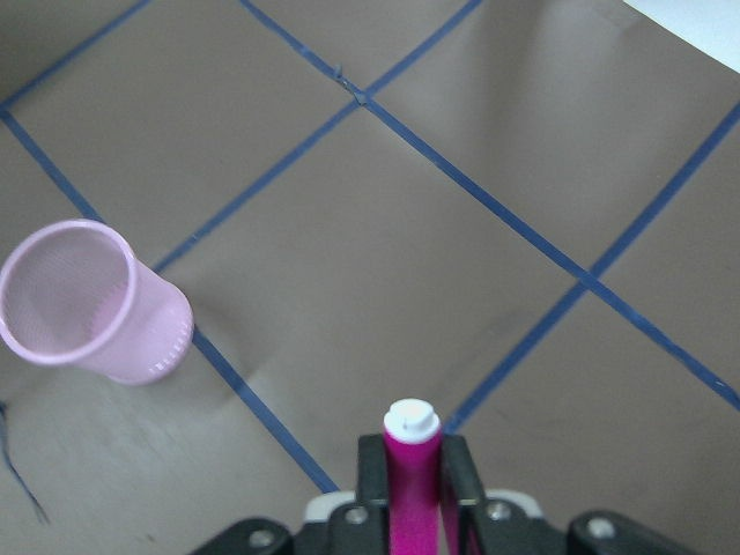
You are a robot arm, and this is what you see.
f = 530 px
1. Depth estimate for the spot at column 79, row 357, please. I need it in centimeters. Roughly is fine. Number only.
31
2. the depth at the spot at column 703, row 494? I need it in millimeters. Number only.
343
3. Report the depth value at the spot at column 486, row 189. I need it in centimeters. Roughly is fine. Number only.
43
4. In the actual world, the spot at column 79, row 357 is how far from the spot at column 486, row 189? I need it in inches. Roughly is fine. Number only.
12
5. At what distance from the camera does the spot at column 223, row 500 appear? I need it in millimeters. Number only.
366
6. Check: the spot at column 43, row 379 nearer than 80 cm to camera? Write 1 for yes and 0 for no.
1
